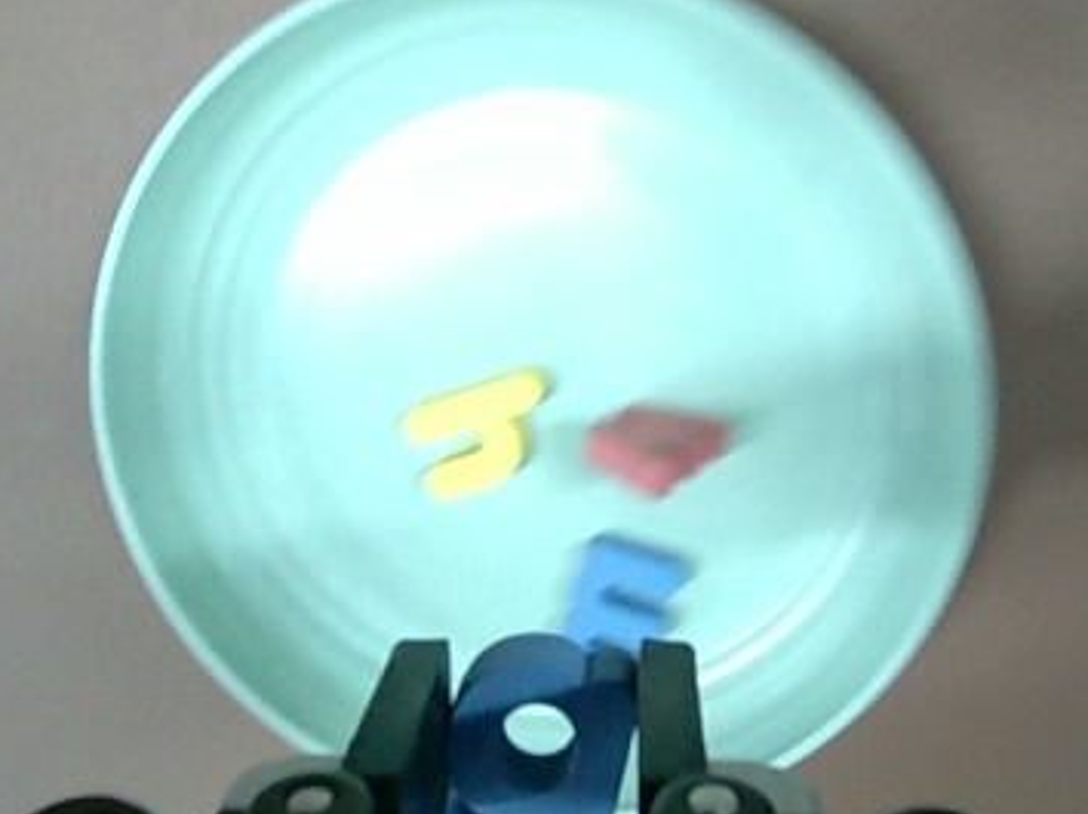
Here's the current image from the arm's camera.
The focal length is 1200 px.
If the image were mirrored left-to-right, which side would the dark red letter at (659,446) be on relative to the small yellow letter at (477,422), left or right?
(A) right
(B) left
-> (B)
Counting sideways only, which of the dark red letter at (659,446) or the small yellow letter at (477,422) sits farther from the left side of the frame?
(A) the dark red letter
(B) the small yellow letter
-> (A)
